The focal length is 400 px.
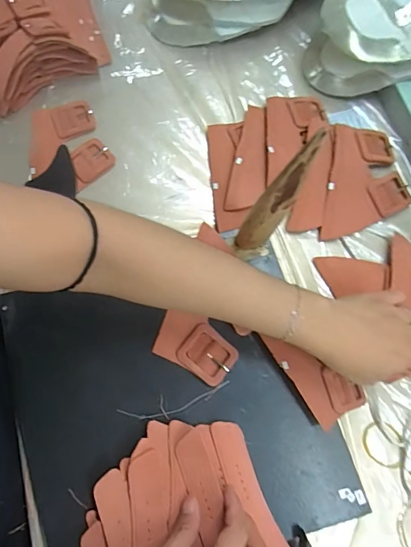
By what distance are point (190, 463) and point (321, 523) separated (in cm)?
13.6

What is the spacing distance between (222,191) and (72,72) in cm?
26.1

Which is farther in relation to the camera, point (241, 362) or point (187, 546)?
point (241, 362)

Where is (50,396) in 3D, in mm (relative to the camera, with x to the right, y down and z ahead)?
(-159, 125, 398)

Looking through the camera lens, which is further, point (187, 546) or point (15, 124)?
point (15, 124)

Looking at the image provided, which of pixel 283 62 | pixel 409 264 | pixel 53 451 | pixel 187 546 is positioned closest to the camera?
pixel 187 546

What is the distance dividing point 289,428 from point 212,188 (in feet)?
0.929

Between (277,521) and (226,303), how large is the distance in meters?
0.220

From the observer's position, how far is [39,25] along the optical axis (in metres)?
0.457

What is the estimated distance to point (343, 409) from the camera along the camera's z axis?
424 mm

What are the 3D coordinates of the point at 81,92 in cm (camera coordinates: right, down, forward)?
(-16.7, -24.3, 51.3)

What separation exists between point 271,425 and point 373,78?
1.438 feet

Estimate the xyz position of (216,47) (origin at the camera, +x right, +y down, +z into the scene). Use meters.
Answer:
(0.013, -0.315, 0.550)

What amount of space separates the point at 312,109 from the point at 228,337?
12.50 inches

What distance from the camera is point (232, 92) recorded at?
541 mm

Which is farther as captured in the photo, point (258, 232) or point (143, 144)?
point (143, 144)

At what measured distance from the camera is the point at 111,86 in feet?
1.715

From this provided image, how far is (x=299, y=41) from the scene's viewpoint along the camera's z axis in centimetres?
56.3

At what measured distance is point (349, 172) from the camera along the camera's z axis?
501 millimetres

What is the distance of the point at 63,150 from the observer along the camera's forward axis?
0.348 metres

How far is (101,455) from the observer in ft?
1.253

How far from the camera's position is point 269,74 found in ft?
1.808

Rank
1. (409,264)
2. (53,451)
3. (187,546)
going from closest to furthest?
(187,546) → (53,451) → (409,264)
